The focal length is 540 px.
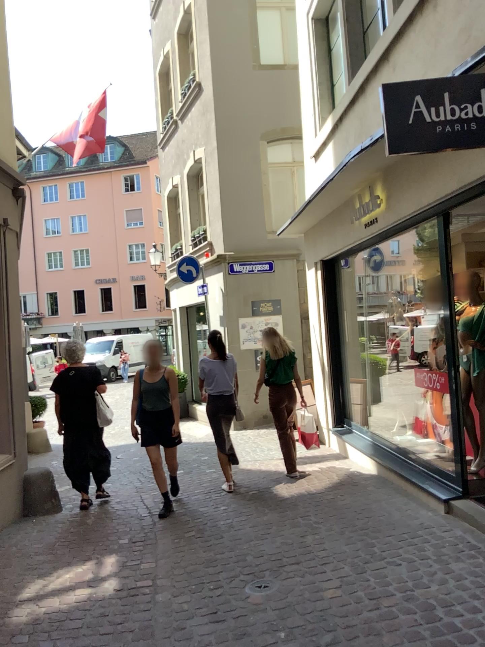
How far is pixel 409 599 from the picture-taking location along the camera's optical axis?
2814mm

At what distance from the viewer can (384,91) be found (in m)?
2.83

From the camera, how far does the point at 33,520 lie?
16.2 ft

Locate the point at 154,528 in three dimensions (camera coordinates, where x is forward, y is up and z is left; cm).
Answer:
(458, -176, 76)

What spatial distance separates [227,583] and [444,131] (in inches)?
112

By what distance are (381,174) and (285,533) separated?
9.79 ft

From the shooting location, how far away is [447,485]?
4.28 metres

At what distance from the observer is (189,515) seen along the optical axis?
189 inches

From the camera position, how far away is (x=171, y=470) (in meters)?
4.88

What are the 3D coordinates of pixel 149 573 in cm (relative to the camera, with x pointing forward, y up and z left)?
(354, -166, 62)

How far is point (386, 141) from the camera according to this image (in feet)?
9.18

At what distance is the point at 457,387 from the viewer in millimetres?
4023

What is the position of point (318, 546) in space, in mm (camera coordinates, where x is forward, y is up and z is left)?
(3695, -1542, -514)

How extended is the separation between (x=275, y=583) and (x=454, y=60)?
3.41 m

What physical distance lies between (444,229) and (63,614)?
11.8ft

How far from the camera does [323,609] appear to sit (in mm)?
2809
